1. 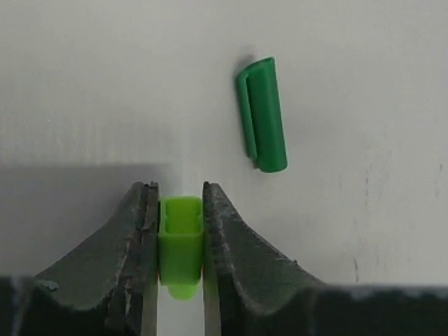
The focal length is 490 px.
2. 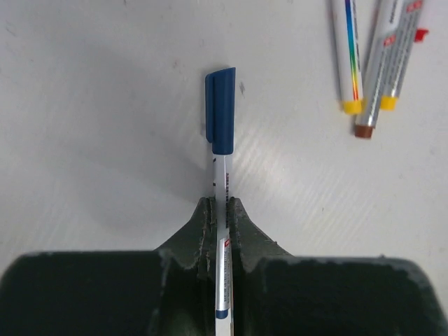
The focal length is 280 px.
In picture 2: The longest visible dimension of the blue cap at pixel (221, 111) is 40 millimetres.
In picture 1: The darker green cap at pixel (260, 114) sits 176 millimetres from the camera.
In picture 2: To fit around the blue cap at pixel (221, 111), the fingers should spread 14 millimetres.
